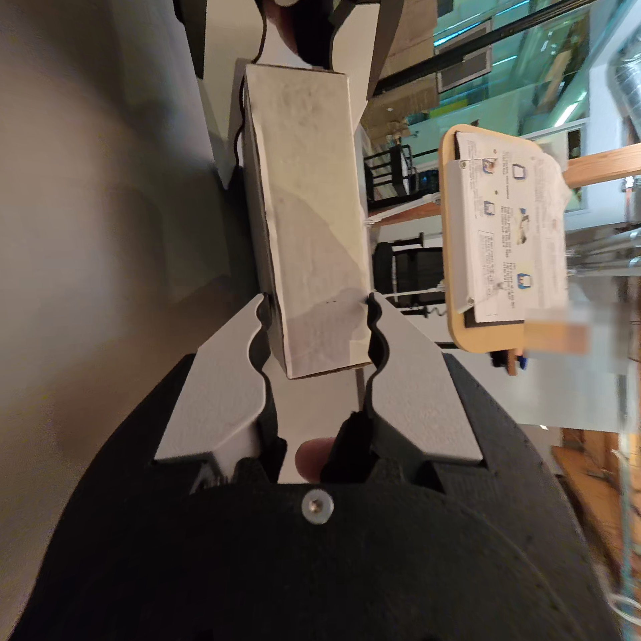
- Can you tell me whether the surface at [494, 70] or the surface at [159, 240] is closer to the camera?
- The surface at [159, 240]
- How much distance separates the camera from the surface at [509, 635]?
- 3.7 cm
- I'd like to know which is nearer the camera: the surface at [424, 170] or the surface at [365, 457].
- The surface at [365, 457]
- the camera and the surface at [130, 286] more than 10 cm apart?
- Yes
